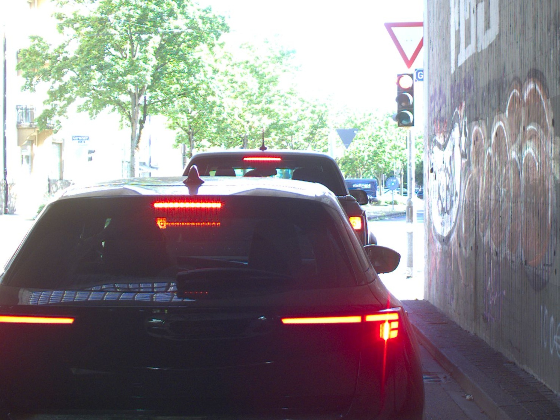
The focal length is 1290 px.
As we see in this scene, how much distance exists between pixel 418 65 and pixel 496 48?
8.36m

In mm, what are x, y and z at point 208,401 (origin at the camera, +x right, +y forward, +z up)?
(-242, 4386, -648)

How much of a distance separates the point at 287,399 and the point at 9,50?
5792 cm

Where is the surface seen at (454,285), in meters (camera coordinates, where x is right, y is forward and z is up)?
(1.92, 14.14, -0.83)

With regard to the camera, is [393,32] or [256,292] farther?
[393,32]

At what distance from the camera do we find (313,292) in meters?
4.53

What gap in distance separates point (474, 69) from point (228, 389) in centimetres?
875

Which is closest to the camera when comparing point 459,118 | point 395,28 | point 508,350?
point 508,350

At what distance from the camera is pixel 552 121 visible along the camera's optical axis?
8966 mm

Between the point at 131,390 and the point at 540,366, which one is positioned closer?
the point at 131,390

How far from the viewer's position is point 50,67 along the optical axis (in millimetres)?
55640

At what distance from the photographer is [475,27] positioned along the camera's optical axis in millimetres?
12610

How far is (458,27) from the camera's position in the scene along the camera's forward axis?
537 inches

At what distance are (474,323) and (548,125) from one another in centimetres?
399

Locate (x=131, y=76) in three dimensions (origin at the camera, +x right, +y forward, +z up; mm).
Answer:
(-6183, 53804, 5533)

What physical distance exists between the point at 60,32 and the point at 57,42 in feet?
33.1

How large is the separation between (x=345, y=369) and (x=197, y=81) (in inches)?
2240

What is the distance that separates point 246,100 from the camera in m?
65.4

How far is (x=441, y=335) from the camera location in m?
12.3

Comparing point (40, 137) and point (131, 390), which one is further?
point (40, 137)

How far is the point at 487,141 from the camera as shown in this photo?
11762 millimetres

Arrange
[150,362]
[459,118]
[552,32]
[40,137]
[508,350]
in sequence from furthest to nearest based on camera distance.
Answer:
[40,137] → [459,118] → [508,350] → [552,32] → [150,362]

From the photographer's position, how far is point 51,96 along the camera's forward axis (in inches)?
2546
